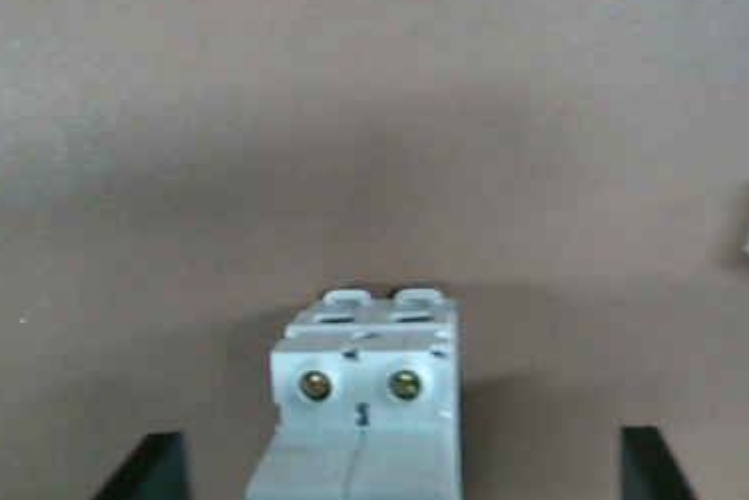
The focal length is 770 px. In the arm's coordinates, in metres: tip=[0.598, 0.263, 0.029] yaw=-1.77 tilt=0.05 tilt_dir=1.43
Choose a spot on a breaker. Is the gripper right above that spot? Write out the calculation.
Breaker: pixel (355, 493)
Spot straight below the gripper: (404, 447)
Error right in the picture ≈ -0.005 m
Error up in the picture ≈ 0.006 m (measured parallel to the ground, though from here the point appears below the landing spot)
Picture right, in the arm's axes = (cos(yaw), sin(yaw)) = (cos(-1.77), sin(-1.77)) = (-0.198, -0.980)
Picture up, in the arm's axes = (-sin(yaw), cos(yaw)) = (0.980, -0.198)
Move = error right × picture right + error up × picture up = -0.005 × (-0.198, -0.980) + 0.006 × (0.980, -0.198) = (0.007, 0.004) m
Target = tip + move = (0.598, 0.263) + (0.007, 0.004) = (0.605, 0.267) m
Distance to move = √(0.007² + 0.004²) = 0.008 m
Lined up (within 0.02 m)? 0.008 < 0.02, so yes
